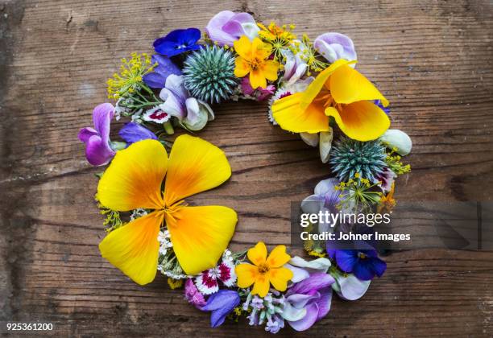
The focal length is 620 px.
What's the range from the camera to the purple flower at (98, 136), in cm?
33.5
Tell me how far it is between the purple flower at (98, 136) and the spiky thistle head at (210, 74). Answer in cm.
6.9
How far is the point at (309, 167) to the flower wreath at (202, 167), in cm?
6.0
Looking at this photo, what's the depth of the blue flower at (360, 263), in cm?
33.1
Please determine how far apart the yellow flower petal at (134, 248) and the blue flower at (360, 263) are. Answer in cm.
12.0
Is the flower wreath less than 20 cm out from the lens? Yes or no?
No
